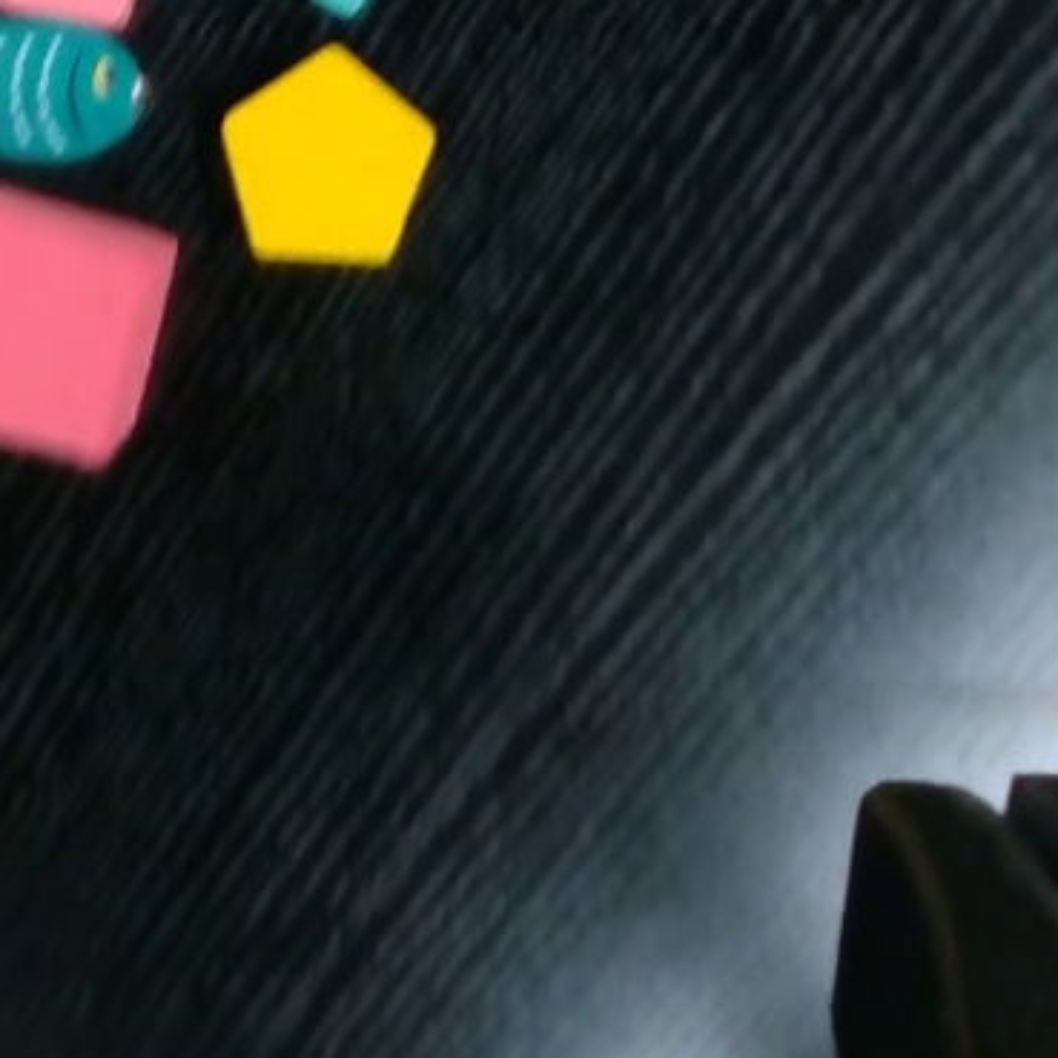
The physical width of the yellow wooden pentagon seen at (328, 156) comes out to 0.032m.
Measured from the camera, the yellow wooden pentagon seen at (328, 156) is 0.273m away.
